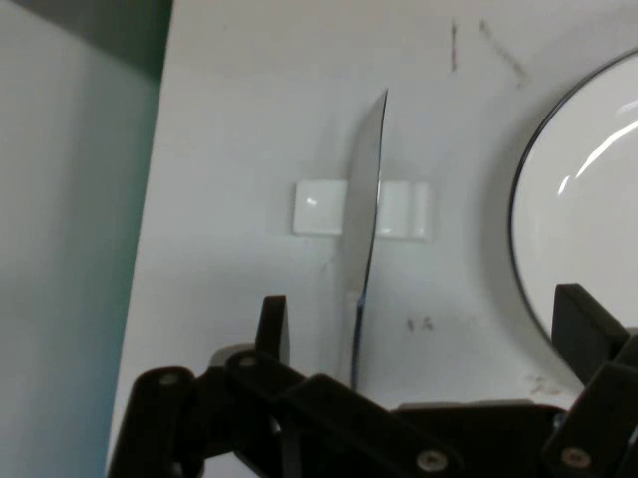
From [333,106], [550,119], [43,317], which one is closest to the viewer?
[550,119]

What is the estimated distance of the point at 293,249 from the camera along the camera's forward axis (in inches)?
13.62

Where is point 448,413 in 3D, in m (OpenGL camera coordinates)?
(0.024, -0.033, -0.114)

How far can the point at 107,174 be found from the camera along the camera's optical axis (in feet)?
1.82

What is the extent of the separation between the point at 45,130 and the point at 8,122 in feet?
0.12

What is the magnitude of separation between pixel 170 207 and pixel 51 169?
0.594 ft

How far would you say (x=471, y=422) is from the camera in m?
0.11

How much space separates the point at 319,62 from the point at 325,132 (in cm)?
4.3

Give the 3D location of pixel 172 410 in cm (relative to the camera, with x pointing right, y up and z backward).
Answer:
(-2.8, -3.3, -11.6)

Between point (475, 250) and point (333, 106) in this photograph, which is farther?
point (333, 106)

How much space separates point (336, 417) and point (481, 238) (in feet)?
0.75

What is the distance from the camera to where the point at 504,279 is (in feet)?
1.02

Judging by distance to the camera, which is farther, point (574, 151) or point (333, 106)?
point (333, 106)

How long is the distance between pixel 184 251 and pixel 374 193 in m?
0.12

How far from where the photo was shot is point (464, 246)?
31.9 cm

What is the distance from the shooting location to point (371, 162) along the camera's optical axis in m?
0.34

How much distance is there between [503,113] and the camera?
32.1 cm

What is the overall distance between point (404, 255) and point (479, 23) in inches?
5.24

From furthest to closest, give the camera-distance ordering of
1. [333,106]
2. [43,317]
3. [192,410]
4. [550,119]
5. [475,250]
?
[43,317] > [333,106] > [475,250] > [550,119] > [192,410]

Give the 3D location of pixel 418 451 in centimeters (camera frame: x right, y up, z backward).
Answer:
(1.5, -3.3, -9.4)

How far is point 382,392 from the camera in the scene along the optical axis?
32.3 centimetres

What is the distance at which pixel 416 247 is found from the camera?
0.33m

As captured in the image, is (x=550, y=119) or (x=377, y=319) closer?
(x=550, y=119)
